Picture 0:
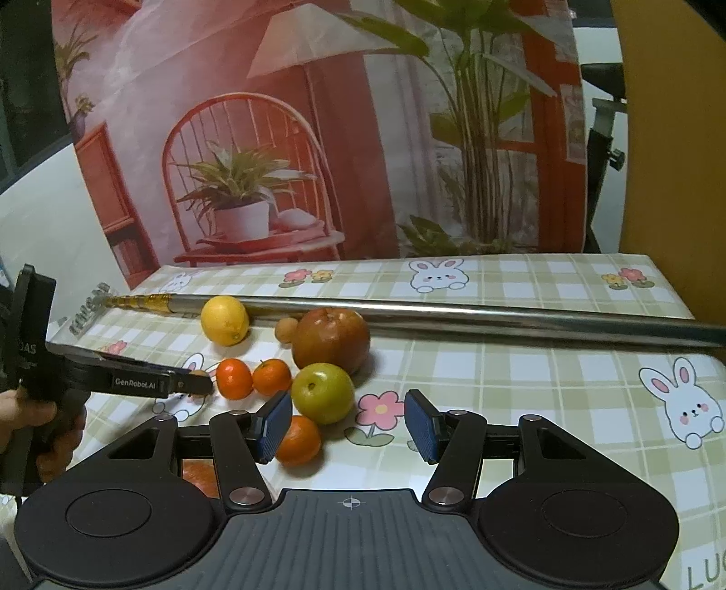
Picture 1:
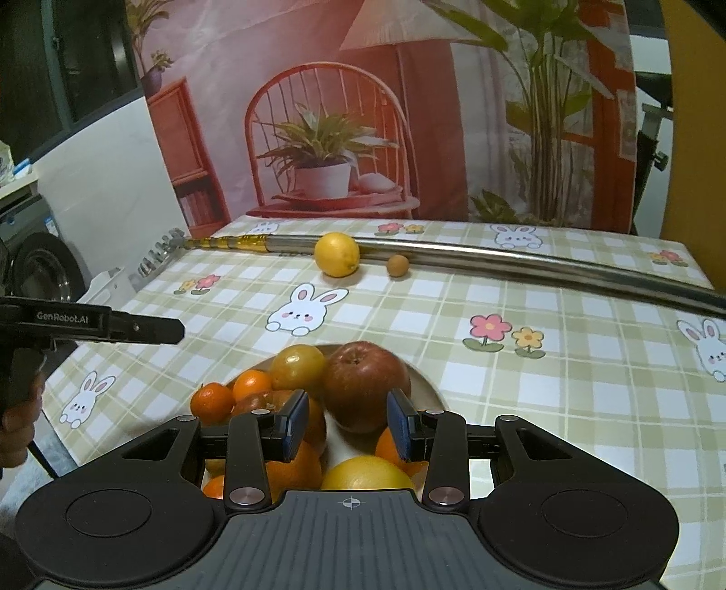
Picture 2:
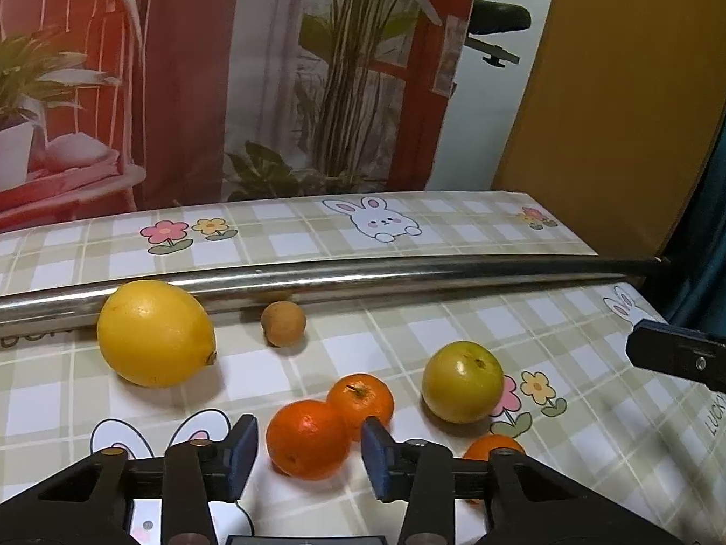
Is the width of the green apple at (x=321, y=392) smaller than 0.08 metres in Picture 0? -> yep
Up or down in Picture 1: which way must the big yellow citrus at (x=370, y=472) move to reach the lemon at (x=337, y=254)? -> up
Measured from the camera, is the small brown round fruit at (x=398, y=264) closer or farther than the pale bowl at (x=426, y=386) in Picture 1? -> farther
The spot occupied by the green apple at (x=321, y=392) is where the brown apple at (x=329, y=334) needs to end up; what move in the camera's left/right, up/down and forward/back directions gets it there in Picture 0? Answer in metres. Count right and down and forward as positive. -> -0.004, +0.039, -0.035
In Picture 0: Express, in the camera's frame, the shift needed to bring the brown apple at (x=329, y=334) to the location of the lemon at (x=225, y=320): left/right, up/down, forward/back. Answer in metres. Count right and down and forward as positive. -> -0.114, -0.011, +0.072
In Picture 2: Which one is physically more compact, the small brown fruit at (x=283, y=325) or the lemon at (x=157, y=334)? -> small brown fruit
